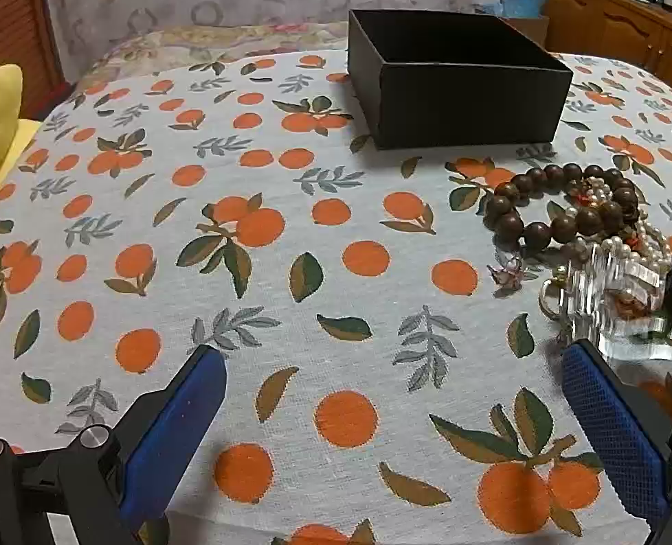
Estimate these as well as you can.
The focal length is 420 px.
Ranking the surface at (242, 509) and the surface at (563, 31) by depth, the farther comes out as the surface at (563, 31).
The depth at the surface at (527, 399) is 6 inches.
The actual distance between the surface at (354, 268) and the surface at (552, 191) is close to 5 inches.
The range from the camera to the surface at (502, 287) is 7 inches.
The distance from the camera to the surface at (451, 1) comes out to 73 inches.
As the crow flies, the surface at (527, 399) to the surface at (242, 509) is 4 inches.
